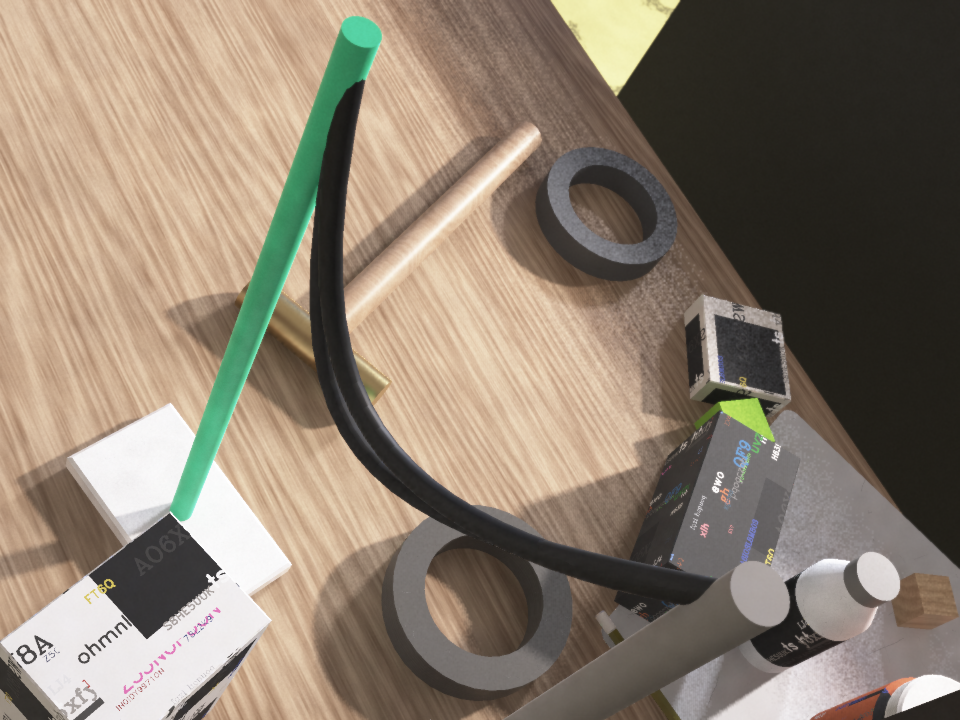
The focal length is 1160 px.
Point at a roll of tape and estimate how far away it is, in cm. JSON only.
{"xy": [443, 654], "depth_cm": 66.5}
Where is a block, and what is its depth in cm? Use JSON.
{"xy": [924, 602], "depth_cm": 80.3}
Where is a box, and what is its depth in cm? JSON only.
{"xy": [736, 354], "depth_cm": 85.7}
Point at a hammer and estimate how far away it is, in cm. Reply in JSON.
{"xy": [405, 254], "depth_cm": 79.8}
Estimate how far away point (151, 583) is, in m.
0.490
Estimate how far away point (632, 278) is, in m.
0.894
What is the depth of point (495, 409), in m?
0.792
